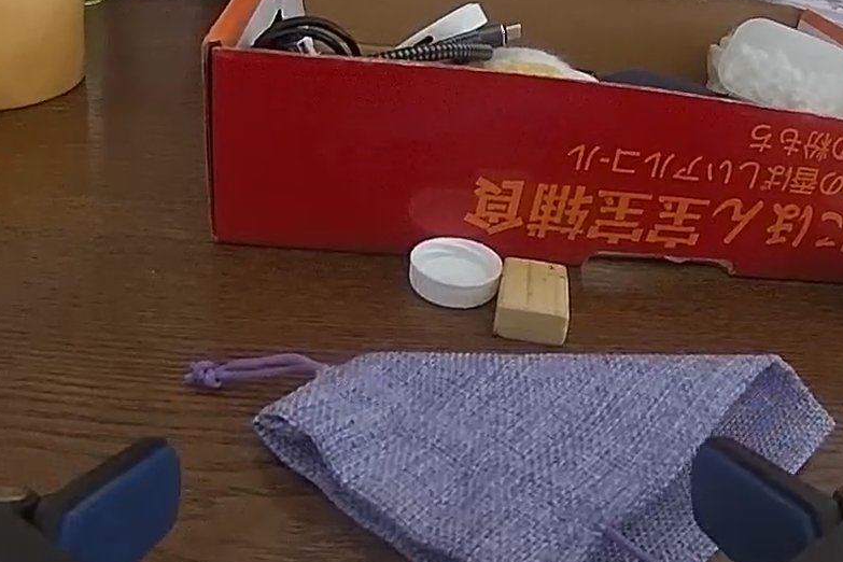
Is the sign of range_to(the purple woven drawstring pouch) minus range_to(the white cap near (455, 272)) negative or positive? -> Negative
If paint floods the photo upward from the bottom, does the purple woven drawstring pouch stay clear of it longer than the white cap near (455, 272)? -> No
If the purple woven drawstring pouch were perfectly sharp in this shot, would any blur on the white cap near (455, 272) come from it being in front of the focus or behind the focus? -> Behind the focus
